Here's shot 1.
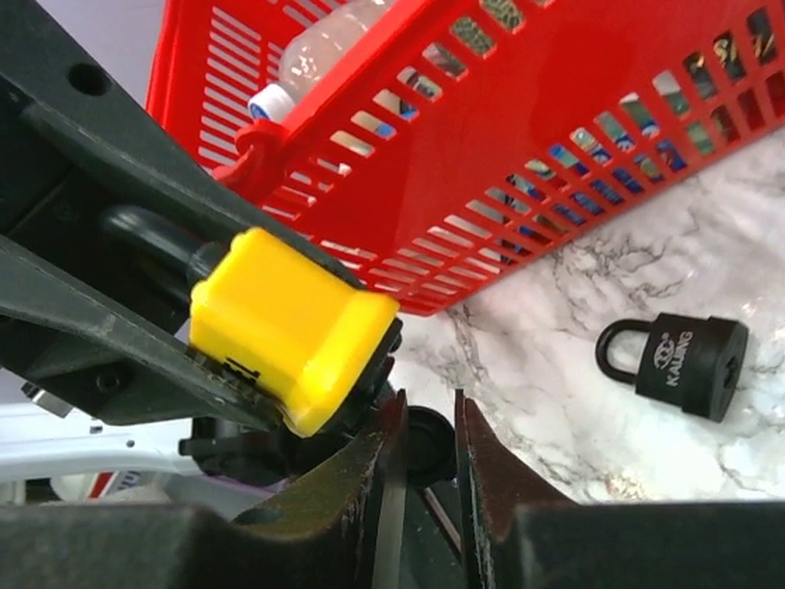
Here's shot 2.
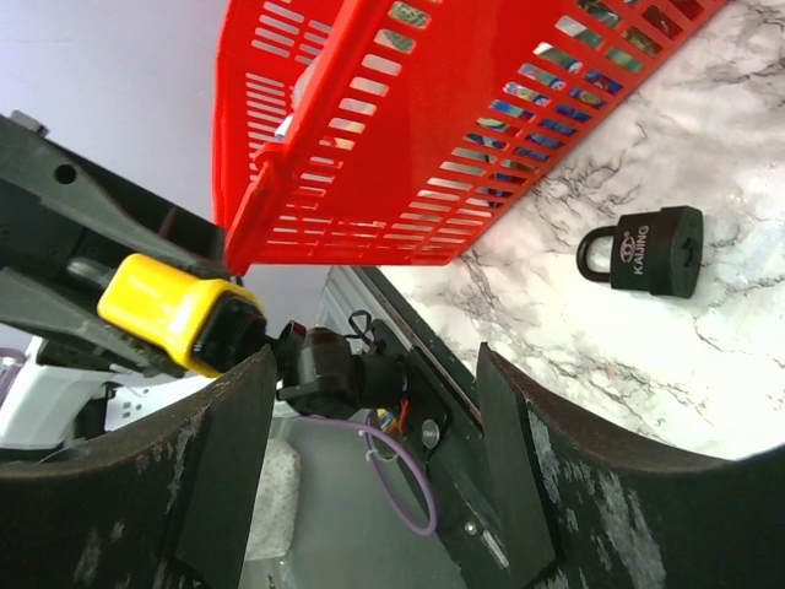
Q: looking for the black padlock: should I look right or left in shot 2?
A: right
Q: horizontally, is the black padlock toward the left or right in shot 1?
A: right
